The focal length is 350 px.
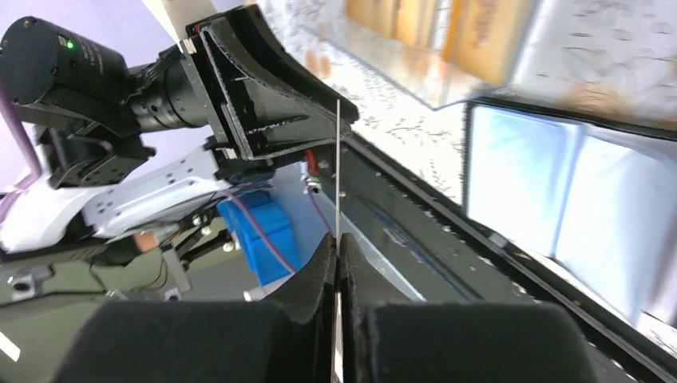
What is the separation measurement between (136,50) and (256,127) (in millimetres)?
545

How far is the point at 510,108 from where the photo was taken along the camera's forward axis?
0.228 meters

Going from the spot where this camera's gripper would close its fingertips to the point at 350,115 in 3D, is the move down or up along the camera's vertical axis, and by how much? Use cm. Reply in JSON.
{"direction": "up", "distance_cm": 8.2}

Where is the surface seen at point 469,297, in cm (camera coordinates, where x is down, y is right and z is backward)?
(10.0, 12.6, -33.8)

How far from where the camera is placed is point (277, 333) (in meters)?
0.034

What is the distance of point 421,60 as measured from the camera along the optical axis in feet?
0.948

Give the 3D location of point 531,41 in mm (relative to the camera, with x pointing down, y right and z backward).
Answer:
(-92, 114, -206)

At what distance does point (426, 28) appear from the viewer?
0.895 feet

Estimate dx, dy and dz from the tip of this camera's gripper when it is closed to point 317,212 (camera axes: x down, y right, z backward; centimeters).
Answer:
(1.2, -4.3, -47.4)

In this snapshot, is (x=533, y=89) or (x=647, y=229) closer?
(x=647, y=229)

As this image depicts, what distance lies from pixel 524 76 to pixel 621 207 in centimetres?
9.5

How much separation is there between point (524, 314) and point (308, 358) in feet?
0.106

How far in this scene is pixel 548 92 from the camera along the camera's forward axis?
20.8 cm

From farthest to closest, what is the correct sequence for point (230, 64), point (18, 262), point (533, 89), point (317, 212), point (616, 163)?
point (317, 212) > point (18, 262) > point (230, 64) > point (533, 89) > point (616, 163)

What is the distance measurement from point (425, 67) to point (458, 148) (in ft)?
0.241

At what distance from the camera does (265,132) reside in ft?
0.875

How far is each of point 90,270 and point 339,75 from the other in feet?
2.734

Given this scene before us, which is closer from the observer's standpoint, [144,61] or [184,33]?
[184,33]

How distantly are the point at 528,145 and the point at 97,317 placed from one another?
0.241m

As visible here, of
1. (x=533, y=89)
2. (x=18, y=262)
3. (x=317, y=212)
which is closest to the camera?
(x=533, y=89)

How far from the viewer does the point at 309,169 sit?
0.602 m

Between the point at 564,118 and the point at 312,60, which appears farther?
the point at 312,60

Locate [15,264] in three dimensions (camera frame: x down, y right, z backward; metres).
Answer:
(0.083, -0.394, -0.413)

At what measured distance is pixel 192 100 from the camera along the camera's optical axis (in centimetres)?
26.3

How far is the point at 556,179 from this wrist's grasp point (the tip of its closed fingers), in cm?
15.4

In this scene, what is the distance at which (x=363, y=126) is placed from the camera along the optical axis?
40.8 centimetres

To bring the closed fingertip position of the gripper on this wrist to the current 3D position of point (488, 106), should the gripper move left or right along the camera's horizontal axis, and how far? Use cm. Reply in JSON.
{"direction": "right", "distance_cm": 10.2}
